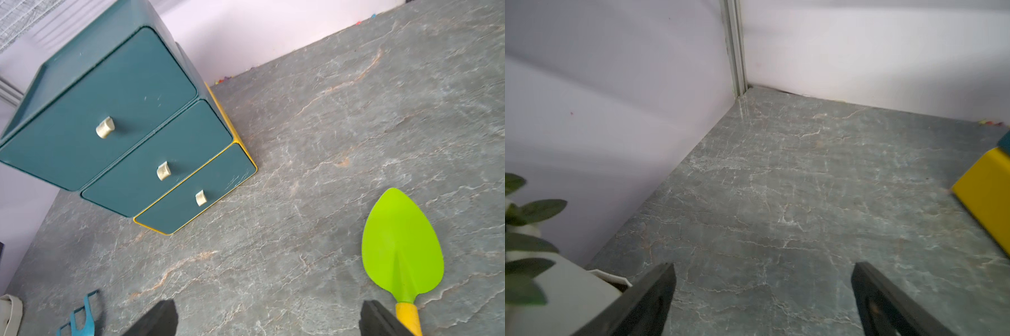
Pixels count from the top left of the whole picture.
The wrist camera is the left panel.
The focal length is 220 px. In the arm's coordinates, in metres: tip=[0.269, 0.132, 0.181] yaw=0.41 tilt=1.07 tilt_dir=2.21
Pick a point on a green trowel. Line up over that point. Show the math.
Green trowel: pixel (401, 247)
Going straight down, the gripper lands at: (330, 329)
Gap right in the picture ≈ 0.085 m
Gap up in the picture ≈ 0.069 m
Picture right, in the arm's axes = (cos(yaw), sin(yaw)) = (cos(0.41), sin(0.41)) = (0.917, 0.399)
Picture up, in the arm's axes = (-sin(yaw), cos(yaw)) = (-0.399, 0.917)
Move = gap right × picture right + gap up × picture up = 0.085 × (0.917, 0.399) + 0.069 × (-0.399, 0.917) = (0.050, 0.097) m
New position = tip + move = (0.269, 0.132) + (0.050, 0.097) = (0.319, 0.229) m
Distance to move = √(0.050² + 0.097²) = 0.109 m
Lined up before the move (within 0.02 m)? 0.109 ≥ 0.02, so no
